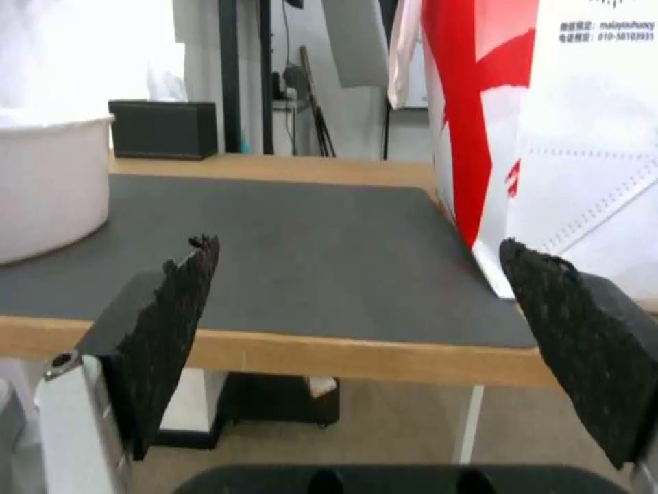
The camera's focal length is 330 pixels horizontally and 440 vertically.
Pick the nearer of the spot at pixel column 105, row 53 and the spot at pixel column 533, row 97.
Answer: the spot at pixel column 533, row 97
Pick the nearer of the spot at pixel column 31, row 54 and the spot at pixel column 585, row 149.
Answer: the spot at pixel column 585, row 149
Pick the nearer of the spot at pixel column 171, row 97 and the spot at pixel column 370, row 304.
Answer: the spot at pixel column 370, row 304
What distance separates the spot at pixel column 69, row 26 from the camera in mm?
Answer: 811 millimeters
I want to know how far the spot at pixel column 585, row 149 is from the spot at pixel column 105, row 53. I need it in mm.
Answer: 1003 millimeters
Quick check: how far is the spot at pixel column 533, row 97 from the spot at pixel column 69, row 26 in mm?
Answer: 1029 millimeters
